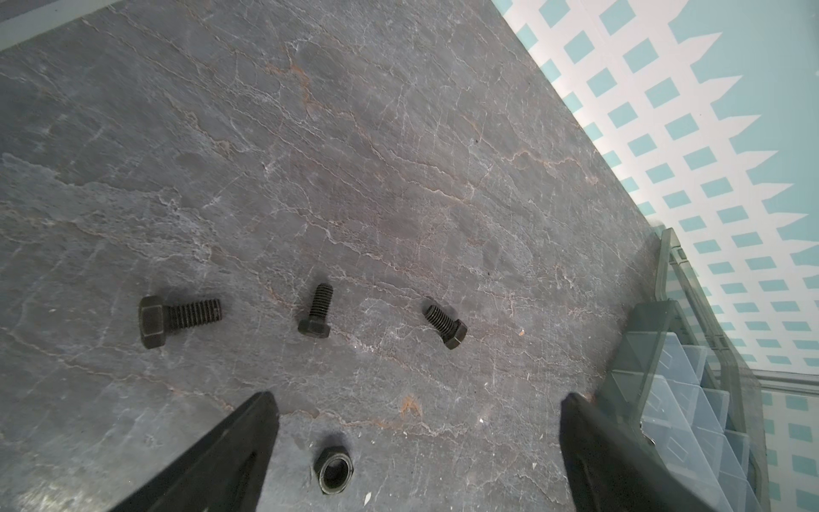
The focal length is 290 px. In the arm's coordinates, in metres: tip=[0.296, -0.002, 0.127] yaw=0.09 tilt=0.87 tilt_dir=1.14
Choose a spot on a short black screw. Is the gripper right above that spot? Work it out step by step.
Short black screw: pixel (450, 327)
Where the gripper would land: (321, 369)
Error right in the image ≈ 0.097 m
Error up in the image ≈ 0.025 m
Image right, in the arm's axes = (cos(yaw), sin(yaw)) = (cos(0.09), sin(0.09)) = (0.996, 0.090)
Image up, in the arm's axes = (-sin(yaw), cos(yaw)) = (-0.090, 0.996)
Move = error right × image right + error up × image up = 0.097 × (0.996, 0.090) + 0.025 × (-0.090, 0.996) = (0.094, 0.034) m
Target = tip + move = (0.296, -0.002) + (0.094, 0.034) = (0.390, 0.032) m
Length of the move = √(0.094² + 0.034²) = 0.100 m
Lined up (within 0.02 m)? 0.100 ≥ 0.02, so no
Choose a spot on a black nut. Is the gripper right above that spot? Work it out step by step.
Black nut: pixel (334, 463)
Where the gripper would land: (321, 369)
Error right in the image ≈ 0.011 m
Error up in the image ≈ -0.053 m
Image right, in the arm's axes = (cos(yaw), sin(yaw)) = (cos(0.09), sin(0.09)) = (0.996, 0.090)
Image up, in the arm's axes = (-sin(yaw), cos(yaw)) = (-0.090, 0.996)
Move = error right × image right + error up × image up = 0.011 × (0.996, 0.090) + (-0.053) × (-0.090, 0.996) = (0.016, -0.052) m
Target = tip + move = (0.296, -0.002) + (0.016, -0.052) = (0.312, -0.054) m
Length of the move = √(0.016² + (-0.052)²) = 0.054 m
Lined up (within 0.02 m)? 0.054 ≥ 0.02, so no
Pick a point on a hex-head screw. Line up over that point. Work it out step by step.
Hex-head screw: pixel (163, 318)
Where the gripper would land: (321, 369)
Error right in the image ≈ -0.084 m
Error up in the image ≈ 0.030 m
Image right, in the arm's axes = (cos(yaw), sin(yaw)) = (cos(0.09), sin(0.09)) = (0.996, 0.090)
Image up, in the arm's axes = (-sin(yaw), cos(yaw)) = (-0.090, 0.996)
Move = error right × image right + error up × image up = -0.084 × (0.996, 0.090) + 0.030 × (-0.090, 0.996) = (-0.086, 0.022) m
Target = tip + move = (0.296, -0.002) + (-0.086, 0.022) = (0.210, 0.020) m
Length of the move = √((-0.086)² + 0.022²) = 0.089 m
Lined up already (within 0.02 m)? 0.089 ≥ 0.02, so no
